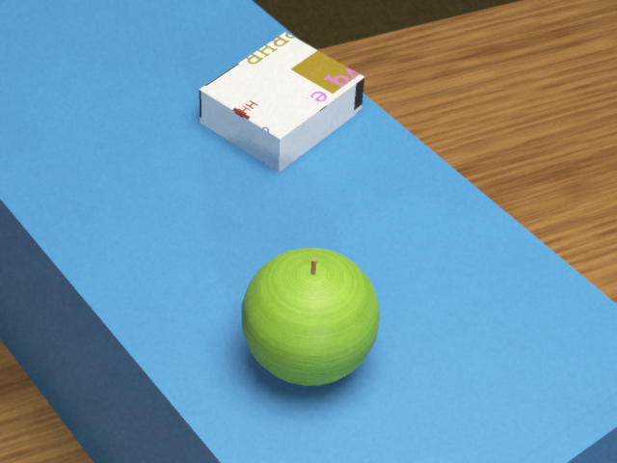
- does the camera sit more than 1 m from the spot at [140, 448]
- no
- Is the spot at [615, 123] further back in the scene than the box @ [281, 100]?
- yes
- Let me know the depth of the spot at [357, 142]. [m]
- around 0.801 m
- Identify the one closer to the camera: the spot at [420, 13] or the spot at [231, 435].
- the spot at [231, 435]
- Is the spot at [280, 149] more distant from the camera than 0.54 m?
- yes
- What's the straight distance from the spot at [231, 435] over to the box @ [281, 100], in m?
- around 0.236 m
